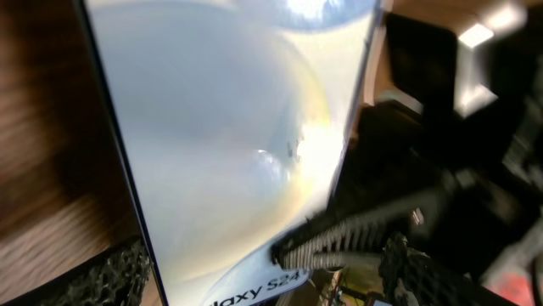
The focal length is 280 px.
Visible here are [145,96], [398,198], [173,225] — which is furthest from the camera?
[398,198]

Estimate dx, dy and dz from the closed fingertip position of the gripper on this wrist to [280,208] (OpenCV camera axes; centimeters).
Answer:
(0.4, -1.1, 1.7)

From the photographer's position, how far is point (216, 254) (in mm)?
108

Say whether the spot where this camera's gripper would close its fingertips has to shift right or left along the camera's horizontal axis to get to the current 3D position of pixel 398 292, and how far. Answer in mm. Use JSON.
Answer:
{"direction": "right", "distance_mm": 43}

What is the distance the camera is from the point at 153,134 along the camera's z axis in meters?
0.08

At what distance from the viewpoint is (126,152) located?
2.94 inches

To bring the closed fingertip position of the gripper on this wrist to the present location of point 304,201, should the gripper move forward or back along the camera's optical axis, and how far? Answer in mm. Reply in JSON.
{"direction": "forward", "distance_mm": 22}

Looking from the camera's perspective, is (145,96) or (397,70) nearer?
(145,96)

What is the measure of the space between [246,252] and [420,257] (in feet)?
0.21

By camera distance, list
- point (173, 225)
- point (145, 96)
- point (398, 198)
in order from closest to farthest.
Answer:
1. point (145, 96)
2. point (173, 225)
3. point (398, 198)

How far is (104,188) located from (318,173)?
0.09m

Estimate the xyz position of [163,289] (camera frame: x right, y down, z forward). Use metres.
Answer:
(-0.041, 0.051, 0.104)

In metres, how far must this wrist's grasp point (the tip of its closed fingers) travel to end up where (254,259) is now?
0.03

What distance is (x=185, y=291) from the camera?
0.11 meters

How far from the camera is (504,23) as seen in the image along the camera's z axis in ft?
0.28

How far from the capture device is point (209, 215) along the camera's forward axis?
0.10 m

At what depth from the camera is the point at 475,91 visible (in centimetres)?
9.4

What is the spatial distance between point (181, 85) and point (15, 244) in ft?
0.25

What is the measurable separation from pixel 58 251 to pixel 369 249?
0.13 m

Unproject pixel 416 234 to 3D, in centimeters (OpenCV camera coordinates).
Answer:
(6.3, 3.5, 11.9)

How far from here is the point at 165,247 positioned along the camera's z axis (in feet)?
0.31

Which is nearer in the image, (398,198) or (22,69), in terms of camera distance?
(22,69)

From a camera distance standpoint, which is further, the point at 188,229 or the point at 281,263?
the point at 281,263

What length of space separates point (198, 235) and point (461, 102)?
10.7 centimetres

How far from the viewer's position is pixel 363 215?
4.47 inches

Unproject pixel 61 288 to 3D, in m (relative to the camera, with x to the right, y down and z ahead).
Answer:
(-0.046, 0.029, 0.059)

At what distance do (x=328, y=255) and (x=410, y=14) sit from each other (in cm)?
10.3
